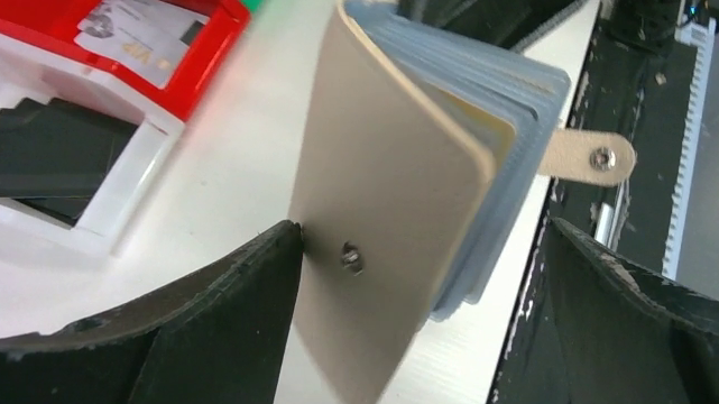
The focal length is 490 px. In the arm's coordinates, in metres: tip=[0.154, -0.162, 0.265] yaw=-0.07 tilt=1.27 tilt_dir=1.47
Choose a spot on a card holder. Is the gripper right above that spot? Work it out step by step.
Card holder: at (405, 159)
Where the gripper would land: (421, 230)
Error right in the image: about -0.007 m
Error up in the image: about 0.005 m
Image right, in the arm's axes = (cos(yaw), sin(yaw)) = (cos(-0.07), sin(-0.07)) = (0.998, -0.070)
Image up, in the arm's axes = (-sin(yaw), cos(yaw)) = (0.070, 0.998)
Move = error right * image right + error up * image up = -0.007 * (0.998, -0.070) + 0.005 * (0.070, 0.998) = (-0.007, 0.005) m
New position = tip + move = (0.154, -0.162) + (-0.007, 0.005) = (0.147, -0.157) m
Distance to move = sqrt((-0.007)^2 + 0.005^2) = 0.009 m
Lined up (within 0.02 m)? 0.009 < 0.02, so yes
